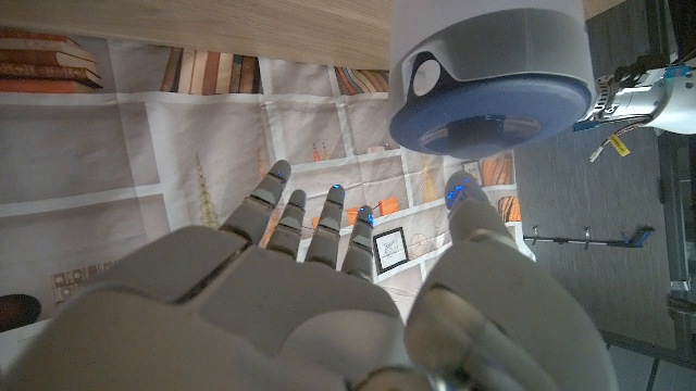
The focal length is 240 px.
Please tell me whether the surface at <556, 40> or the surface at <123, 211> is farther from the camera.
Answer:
surface at <123, 211>
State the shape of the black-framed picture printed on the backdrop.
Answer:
Rectangular.
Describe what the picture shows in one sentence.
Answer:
A grey robotic hand with its fingers extended reaches toward a backdrop printed with bookshelves, with a white and blue rounded device at the upper right and a wooden surface along the top.
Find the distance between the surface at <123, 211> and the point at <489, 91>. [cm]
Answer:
53.8
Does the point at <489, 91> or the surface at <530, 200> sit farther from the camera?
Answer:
surface at <530, 200>
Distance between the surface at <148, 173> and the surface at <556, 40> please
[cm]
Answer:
55.7
